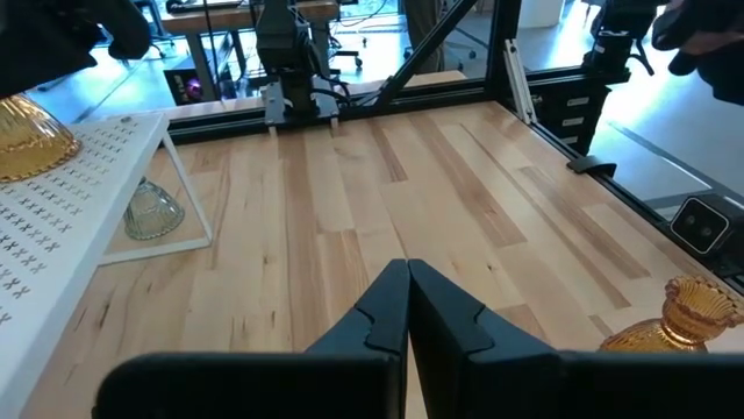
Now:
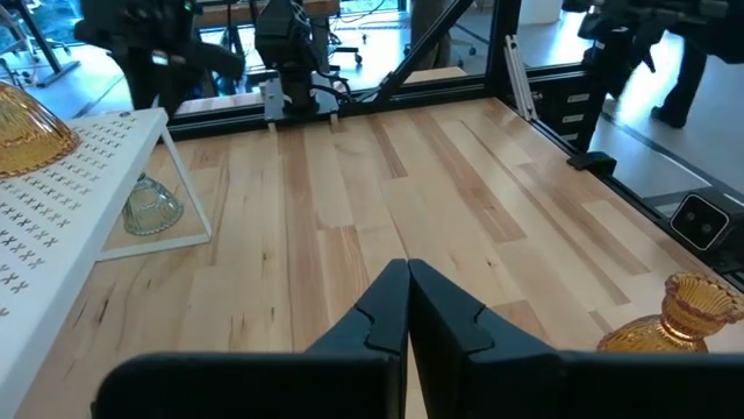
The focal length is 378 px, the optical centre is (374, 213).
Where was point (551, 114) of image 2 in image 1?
[551, 117]
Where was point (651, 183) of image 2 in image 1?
[652, 186]
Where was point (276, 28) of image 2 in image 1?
[278, 32]
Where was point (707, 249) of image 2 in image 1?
[707, 253]
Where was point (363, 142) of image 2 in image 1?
[363, 146]
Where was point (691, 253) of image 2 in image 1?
[691, 256]
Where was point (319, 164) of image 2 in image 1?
[319, 168]
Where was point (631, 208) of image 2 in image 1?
[631, 212]
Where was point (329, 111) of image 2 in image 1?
[330, 115]
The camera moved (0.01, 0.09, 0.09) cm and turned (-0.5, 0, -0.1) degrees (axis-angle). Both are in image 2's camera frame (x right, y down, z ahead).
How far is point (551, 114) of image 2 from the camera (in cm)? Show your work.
Match in image 1: (551, 117)
Lens distortion: small
Without the rotation = (551, 117) rotated by (0.5, 0, 0.1) degrees = (552, 114)
Shift in x = 552 - 551 = 1 px, too small to triangulate
Depth by eye ≈ 75.9 cm
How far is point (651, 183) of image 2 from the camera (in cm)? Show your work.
Match in image 1: (652, 186)
Lens distortion: small
Without the rotation = (652, 186) rotated by (0.5, 0, 0.1) degrees = (652, 183)
Shift in x = 652 - 651 = 1 px, too small to triangulate
Depth by eye ≈ 194.2 cm
